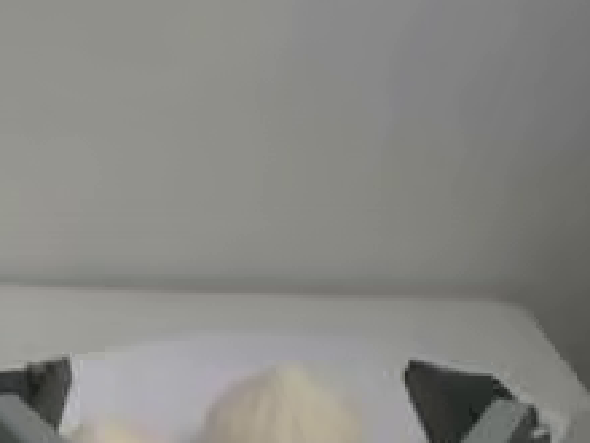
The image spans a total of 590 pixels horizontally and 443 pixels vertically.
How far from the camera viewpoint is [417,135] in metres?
0.653

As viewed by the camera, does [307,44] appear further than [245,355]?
Yes

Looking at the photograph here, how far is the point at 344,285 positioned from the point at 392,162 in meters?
0.106

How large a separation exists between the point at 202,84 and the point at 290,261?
0.155 metres

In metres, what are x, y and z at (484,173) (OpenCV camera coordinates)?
(0.136, -0.036, 0.661)

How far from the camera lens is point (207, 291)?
70.5 cm

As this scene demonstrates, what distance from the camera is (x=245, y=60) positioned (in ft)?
2.076

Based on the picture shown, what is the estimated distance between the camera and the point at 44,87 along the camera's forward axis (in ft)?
2.070

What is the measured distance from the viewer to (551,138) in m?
0.657

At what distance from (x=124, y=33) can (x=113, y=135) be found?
0.076 metres

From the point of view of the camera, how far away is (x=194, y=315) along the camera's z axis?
678 millimetres

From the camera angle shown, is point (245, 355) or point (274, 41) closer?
point (245, 355)

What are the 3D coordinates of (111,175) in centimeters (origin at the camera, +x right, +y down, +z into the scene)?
(-14.0, -3.5, 65.5)

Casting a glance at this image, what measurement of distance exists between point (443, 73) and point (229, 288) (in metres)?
0.233

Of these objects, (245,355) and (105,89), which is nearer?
(245,355)

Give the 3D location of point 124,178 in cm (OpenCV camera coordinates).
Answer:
(-13.0, -3.3, 65.7)

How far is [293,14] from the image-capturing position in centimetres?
62.7

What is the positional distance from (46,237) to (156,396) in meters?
0.261

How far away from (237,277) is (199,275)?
1.16 inches

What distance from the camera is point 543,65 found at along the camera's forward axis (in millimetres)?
644

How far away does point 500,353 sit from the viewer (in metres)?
0.624
